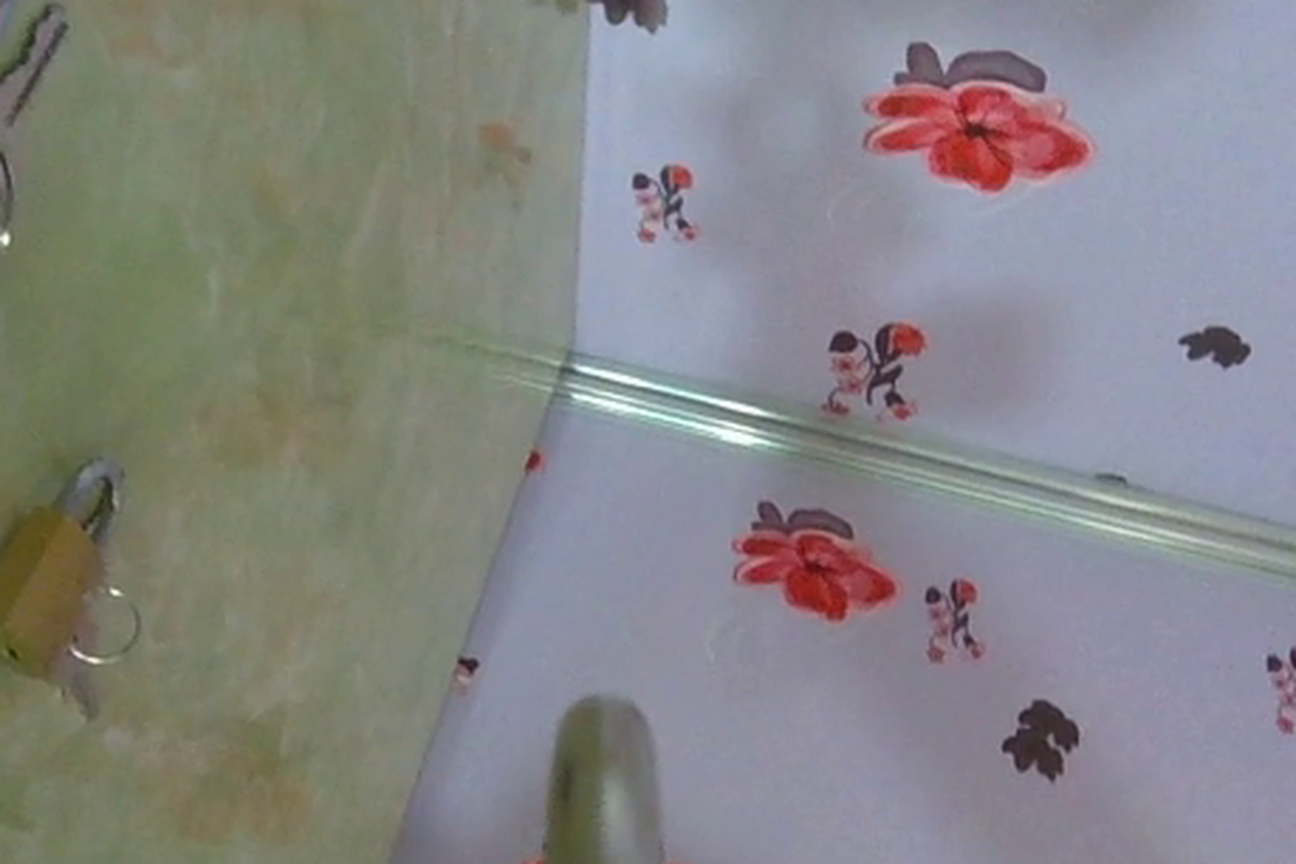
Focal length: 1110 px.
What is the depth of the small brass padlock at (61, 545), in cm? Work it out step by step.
Actual span ≈ 4.3 cm
Opposite edges: (5, 659), (103, 462)
Apparent span = √((103 - 5)² + (659 - 462)²) = 220 px
Distance from the camera = focal length × actual span / apparent span = 1110 × 4.3 / 220 = 21.7 cm
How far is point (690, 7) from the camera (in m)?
0.574
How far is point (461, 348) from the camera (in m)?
0.504
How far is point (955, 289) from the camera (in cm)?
69.4
